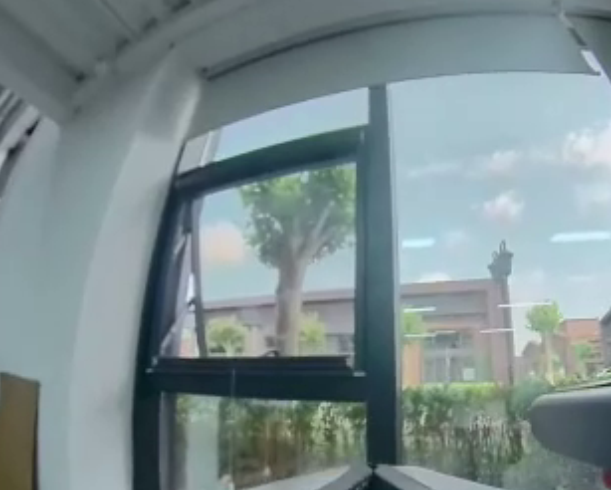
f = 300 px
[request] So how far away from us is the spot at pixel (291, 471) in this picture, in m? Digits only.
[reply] 0.757
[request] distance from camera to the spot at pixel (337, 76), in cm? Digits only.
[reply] 115.7
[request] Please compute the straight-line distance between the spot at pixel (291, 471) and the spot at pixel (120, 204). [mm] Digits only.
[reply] 1121
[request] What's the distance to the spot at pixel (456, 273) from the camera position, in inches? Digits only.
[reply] 30.3
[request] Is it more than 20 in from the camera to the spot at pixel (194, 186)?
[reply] yes
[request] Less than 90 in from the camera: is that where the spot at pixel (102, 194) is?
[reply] yes
